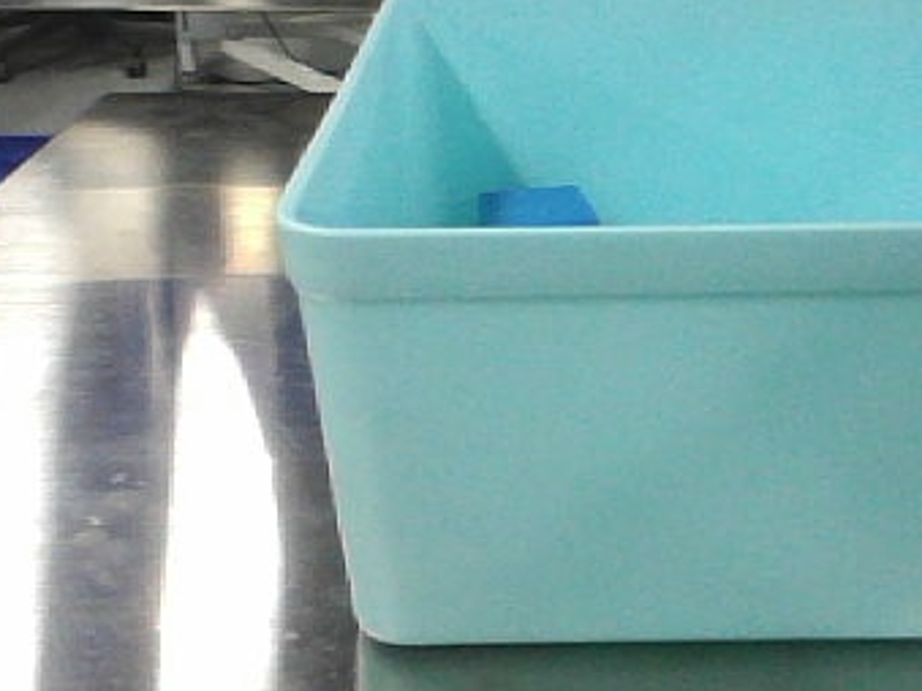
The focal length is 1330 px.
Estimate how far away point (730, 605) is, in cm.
28.5
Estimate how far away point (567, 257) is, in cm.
24.8
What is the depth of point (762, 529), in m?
0.278
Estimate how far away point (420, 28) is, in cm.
46.4
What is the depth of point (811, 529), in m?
0.278
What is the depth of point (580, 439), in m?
0.269
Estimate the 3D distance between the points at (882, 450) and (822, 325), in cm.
3.2
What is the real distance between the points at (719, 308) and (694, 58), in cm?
23.3
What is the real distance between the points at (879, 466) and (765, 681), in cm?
5.8
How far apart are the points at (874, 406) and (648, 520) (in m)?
0.052
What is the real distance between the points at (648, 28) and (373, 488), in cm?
24.9
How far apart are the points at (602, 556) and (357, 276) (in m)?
0.081
